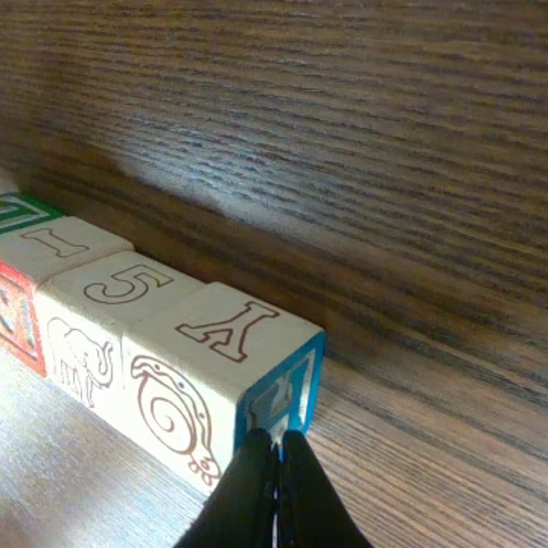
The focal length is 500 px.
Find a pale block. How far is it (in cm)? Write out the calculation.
Location: (116, 289)
Endpoints: (62, 386), (139, 255)
Size in the image = √((139 − 62)² + (386 − 255)²) = 152 px
Physical size ≈ 3.8 cm
Depth = focal length × physical size / size in the image = 500 × 3.8 / 152 = 12.5 cm
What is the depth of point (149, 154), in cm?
12.3
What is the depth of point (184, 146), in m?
0.12
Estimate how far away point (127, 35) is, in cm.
11.4
